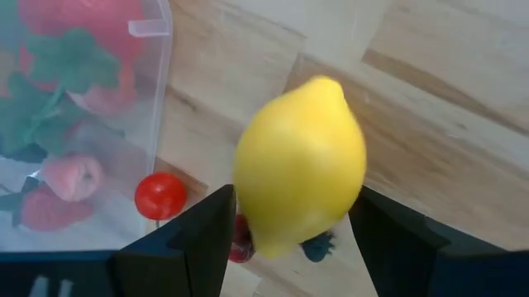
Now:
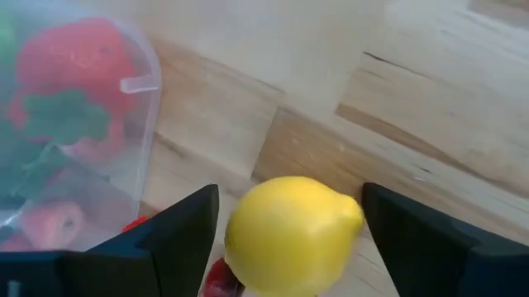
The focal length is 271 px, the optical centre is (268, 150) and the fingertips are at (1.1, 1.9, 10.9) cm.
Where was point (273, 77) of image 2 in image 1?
[294, 21]
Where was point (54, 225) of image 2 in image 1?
[74, 178]
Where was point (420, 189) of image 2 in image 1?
[452, 147]
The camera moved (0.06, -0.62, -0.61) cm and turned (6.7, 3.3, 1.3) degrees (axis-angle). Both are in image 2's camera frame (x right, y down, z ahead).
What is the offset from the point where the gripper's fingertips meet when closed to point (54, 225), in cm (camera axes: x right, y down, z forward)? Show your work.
Same point in image 1: (74, 178)
Lens distortion: small
Corrected for the turn = (74, 178) rotated by (-6.7, -3.3, -1.3) degrees = (46, 218)
Disparity in x = 46 - 54 = -8 px, too small to triangulate
Estimated depth: about 17.4 cm
Right of the camera: about -14.0 cm
Down from the camera: about 4.9 cm
Offset = (right, down, depth) - fingertips = (-14.0, 4.9, 17.4) - (1.1, 1.9, 10.9) = (-15.1, 3.0, 6.5) cm
If I closed now, would that point be between the fingertips? no
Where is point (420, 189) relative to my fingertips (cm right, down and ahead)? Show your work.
Same point in image 1: (452, 147)
Lens distortion: small
Corrected for the turn = (452, 147) rotated by (-6.7, -3.3, -1.3) degrees = (431, 174)
Disparity in y = 174 - 189 = -15 px
Pixels from centre = 174 - 150 = 24 px
Depth = (focal length * move down - pixels from centre * move ahead) / disparity = (271 * (-0.62) - 24 * (-0.61)) / (-15) = (-168.02 - (-14.64)) / (-15) = -153.38 / (-15) = 10.2 cm
Right of the camera = (x - centre x) * depth / focal length = (420 - 268) * 10.2 / 271 = 5.7 cm
Down from the camera = (y - centre y) * depth / focal length = (189 - 150) * 10.2 / 271 = 1.5 cm
Offset = (right, down, depth) - fingertips = (5.7, 1.5, 10.2) - (1.1, 1.9, 10.9) = (4.6, -0.4, -0.7) cm
If I closed now, would that point be between the fingertips? maybe
